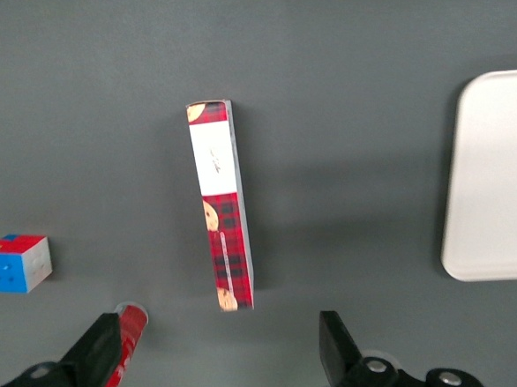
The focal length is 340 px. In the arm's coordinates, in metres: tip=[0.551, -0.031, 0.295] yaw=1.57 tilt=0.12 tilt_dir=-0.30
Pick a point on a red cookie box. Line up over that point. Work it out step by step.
Red cookie box: at (221, 209)
Where the gripper would land: (236, 201)
Error right in the image ≈ -0.016 m
Error up in the image ≈ -0.009 m
Image right, in the arm's axes = (cos(yaw), sin(yaw)) = (cos(1.57), sin(1.57)) = (0.001, 1.000)
Image up, in the arm's axes = (-sin(yaw), cos(yaw)) = (-1.000, 0.001)
Move = error right × image right + error up × image up = -0.016 × (0.001, 1.000) + (-0.009) × (-1.000, 0.001) = (0.009, -0.016) m
New position = tip + move = (0.551, -0.031) + (0.009, -0.016) = (0.560, -0.047) m
Distance to move = √(0.009² + (-0.016)²) = 0.018 m
Lined up to begin with (within 0.02 m)? 0.018 < 0.02, so yes
